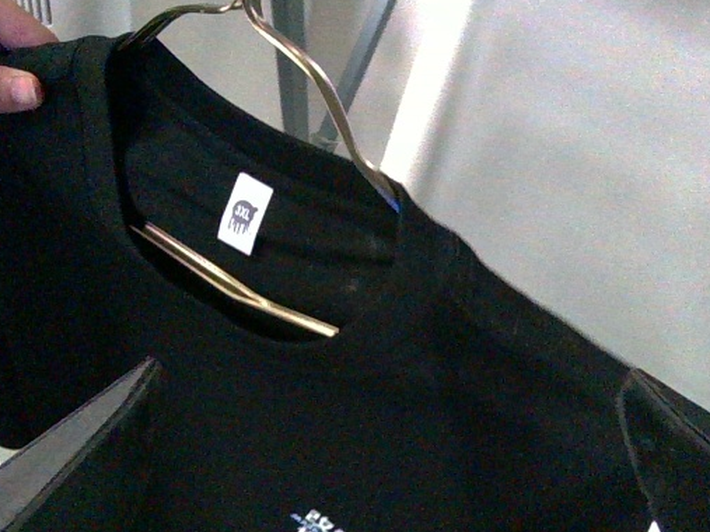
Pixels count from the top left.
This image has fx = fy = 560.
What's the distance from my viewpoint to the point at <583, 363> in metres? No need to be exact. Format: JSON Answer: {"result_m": 0.19}
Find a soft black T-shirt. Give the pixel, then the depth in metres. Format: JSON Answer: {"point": [451, 441], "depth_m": 0.23}
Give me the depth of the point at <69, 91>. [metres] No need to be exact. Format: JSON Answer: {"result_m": 0.26}
